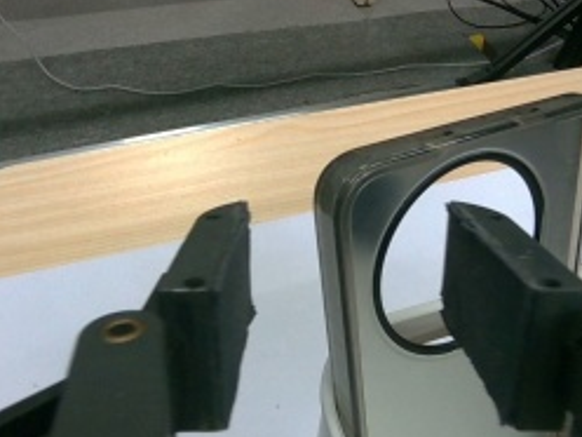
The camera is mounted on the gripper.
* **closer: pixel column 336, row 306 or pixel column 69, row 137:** pixel column 336, row 306
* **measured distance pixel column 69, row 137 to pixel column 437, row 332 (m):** 1.26
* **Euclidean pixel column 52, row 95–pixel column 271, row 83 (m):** 0.57
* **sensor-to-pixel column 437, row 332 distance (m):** 0.13
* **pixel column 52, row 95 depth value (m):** 1.32
